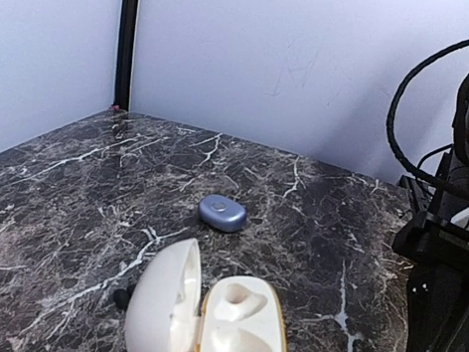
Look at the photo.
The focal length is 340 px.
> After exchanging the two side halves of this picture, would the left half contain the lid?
no
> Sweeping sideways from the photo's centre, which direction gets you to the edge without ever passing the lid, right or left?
right
